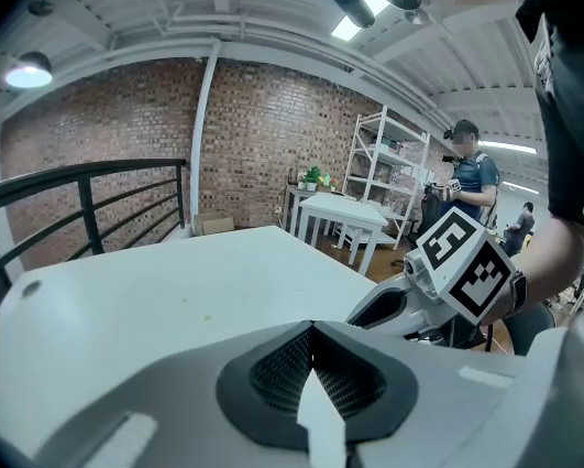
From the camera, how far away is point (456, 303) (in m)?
0.084

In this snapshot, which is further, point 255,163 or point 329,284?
point 255,163

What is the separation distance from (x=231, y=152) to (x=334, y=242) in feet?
6.082

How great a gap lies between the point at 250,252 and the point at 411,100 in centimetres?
327.7

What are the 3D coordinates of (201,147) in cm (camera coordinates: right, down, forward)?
(-113.1, -107.3, 185.0)

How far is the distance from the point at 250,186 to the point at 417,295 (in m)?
2.257

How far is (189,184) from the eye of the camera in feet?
6.481

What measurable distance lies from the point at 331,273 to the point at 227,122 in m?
2.248

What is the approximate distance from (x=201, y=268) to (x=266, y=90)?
2.359 m

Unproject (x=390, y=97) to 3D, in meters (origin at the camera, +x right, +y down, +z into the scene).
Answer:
(1.518, -2.258, 1.981)

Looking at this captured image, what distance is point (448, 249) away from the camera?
0.103 metres

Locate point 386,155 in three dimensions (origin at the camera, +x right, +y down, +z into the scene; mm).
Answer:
(1166, -1011, 1795)

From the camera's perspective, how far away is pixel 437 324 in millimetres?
105

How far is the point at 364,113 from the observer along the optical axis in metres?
2.061

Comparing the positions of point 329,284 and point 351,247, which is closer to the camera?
point 329,284

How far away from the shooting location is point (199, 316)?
20.9cm

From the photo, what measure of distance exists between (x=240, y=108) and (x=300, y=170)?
1112mm

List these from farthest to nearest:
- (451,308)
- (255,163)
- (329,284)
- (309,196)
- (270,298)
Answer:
(255,163)
(309,196)
(329,284)
(270,298)
(451,308)

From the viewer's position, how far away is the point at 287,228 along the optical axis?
244.4 centimetres

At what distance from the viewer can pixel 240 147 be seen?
195.8cm

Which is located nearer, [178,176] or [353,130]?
[178,176]

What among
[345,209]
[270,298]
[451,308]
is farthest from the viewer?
[345,209]

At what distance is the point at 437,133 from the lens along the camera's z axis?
2356 millimetres
